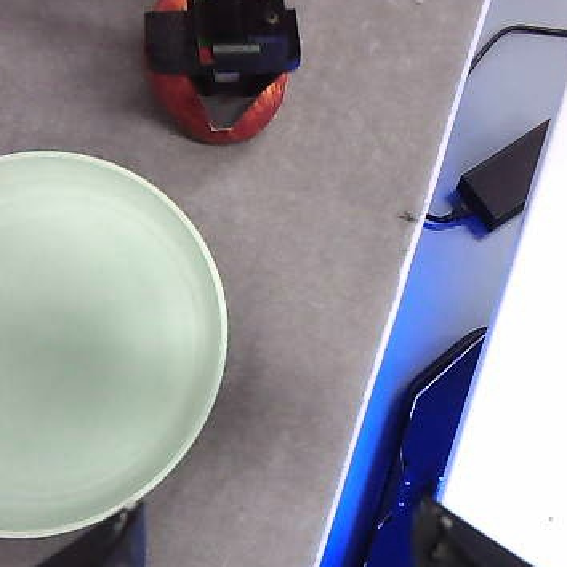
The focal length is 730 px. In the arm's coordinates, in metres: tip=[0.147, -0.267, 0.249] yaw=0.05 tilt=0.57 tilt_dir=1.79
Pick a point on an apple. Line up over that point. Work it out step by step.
Apple: pixel (260, 111)
Spot straight below the gripper: (335, 525)
Offset right in the image: about -0.032 m
Offset up in the image: about 0.206 m
Image right, in the arm's axes = (cos(yaw), sin(yaw)) = (cos(0.05), sin(0.05)) = (0.999, 0.050)
Image up, in the arm's axes = (-sin(yaw), cos(yaw)) = (-0.050, 0.999)
Move = offset right * image right + offset up * image up = -0.032 * (0.999, 0.050) + 0.206 * (-0.050, 0.999) = (-0.042, 0.204) m
New position = tip + move = (0.147, -0.267) + (-0.042, 0.204) = (0.105, -0.063) m
Length of the move = sqrt((-0.042)^2 + 0.204^2) = 0.208 m
Lined up already (within 0.02 m)? 0.208 >= 0.02, so no
